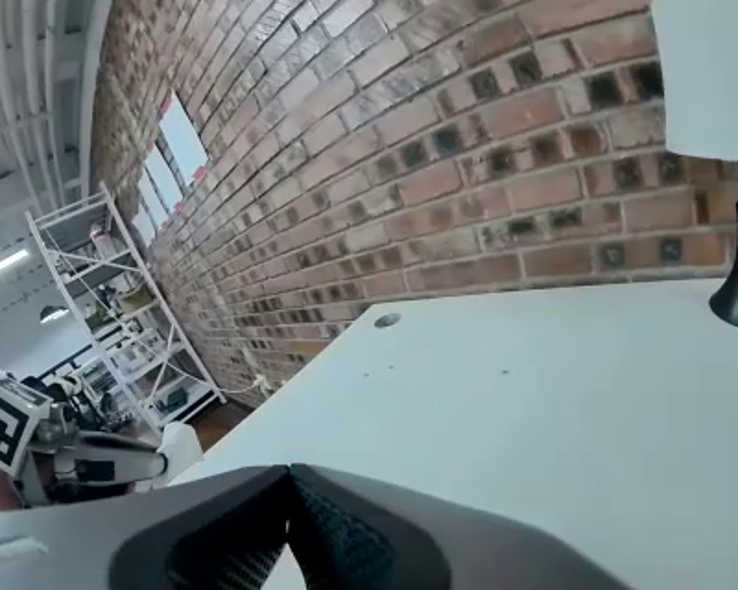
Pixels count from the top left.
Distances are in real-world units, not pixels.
dist pixel [416, 168] to pixel [441, 264] - 19.4 cm
pixel [237, 268]/pixel [416, 168] closer to camera - pixel [416, 168]
distance camera to pixel [41, 288] - 222.4 cm
pixel [440, 297] ↔ pixel [227, 395] distance - 197.9 cm
Euclidean pixel [41, 288]–pixel [532, 389] - 518.5 cm
pixel [227, 395] z distance from camera - 191.2 cm
pixel [441, 264] observed depth - 58.9 cm
far object pixel [440, 297] vs pixel [532, 389] - pixel [440, 297]
